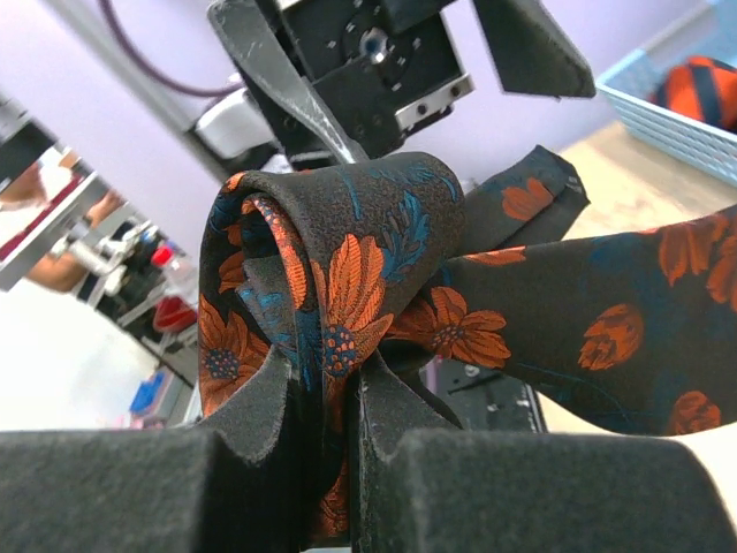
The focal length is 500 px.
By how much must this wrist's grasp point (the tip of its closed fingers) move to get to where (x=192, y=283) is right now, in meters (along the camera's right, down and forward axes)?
(-0.285, -0.005, 0.676)

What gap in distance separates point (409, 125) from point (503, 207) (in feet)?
0.34

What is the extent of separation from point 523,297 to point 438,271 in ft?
0.09

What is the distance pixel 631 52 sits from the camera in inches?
26.46

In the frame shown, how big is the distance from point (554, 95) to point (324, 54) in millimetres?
111

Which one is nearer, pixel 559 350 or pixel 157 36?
pixel 559 350

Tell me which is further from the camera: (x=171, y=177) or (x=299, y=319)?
(x=171, y=177)

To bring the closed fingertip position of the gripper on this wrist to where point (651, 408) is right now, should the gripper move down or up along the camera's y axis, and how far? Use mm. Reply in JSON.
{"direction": "down", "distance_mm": 25}

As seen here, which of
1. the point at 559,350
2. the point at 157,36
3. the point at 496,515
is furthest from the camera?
the point at 157,36

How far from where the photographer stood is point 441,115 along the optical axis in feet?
0.91

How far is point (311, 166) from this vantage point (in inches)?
9.80

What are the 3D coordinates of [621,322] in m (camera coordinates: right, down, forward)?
(0.079, 0.014, 0.162)

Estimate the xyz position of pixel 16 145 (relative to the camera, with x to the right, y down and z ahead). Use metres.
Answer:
(-0.706, -0.263, 0.951)

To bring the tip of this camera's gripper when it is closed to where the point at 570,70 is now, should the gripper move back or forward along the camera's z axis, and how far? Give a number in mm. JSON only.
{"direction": "forward", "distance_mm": 49}

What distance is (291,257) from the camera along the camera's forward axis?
0.10 meters

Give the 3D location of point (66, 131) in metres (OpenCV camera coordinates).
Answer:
(-0.543, -0.260, 0.858)

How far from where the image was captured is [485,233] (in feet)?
0.58

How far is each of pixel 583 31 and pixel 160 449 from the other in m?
0.76

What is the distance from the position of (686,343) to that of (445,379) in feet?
1.28

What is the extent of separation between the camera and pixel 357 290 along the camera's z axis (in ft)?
0.35

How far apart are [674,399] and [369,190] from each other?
12.8 cm

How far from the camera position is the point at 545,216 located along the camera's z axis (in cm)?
19.9

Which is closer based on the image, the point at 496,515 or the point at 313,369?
the point at 496,515

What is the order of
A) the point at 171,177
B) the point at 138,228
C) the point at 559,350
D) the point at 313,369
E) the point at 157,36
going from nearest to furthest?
the point at 313,369 < the point at 559,350 < the point at 157,36 < the point at 171,177 < the point at 138,228

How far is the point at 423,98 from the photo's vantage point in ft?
0.87

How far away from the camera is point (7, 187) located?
37.80 inches

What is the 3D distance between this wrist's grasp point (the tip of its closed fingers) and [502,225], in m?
0.08
